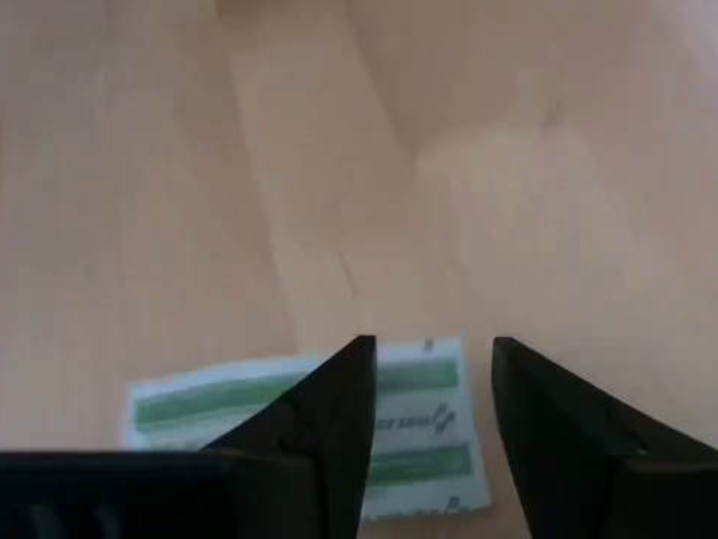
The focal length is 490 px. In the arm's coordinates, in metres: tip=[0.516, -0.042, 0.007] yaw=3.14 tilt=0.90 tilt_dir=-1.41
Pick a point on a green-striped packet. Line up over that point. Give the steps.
Green-striped packet: pixel (425, 360)
Going straight down, the gripper lands at: (441, 369)
Gap right in the picture: about -0.004 m
Gap up in the picture: about 0.003 m
Picture right, in the arm's axes = (cos(yaw), sin(yaw)) = (cos(3.14), sin(3.14)) = (-1.000, 0.002)
Picture up, in the arm's axes = (-sin(yaw), cos(yaw)) = (-0.002, -1.000)
Move = gap right * picture right + gap up * picture up = -0.004 * (-1.000, 0.002) + 0.003 * (-0.002, -1.000) = (0.004, -0.003) m
New position = tip + move = (0.516, -0.042) + (0.004, -0.003) = (0.520, -0.045) m
Length of the move = sqrt(0.004^2 + (-0.003)^2) = 0.005 m
Lined up already (within 0.02 m)? 0.005 < 0.02, so yes
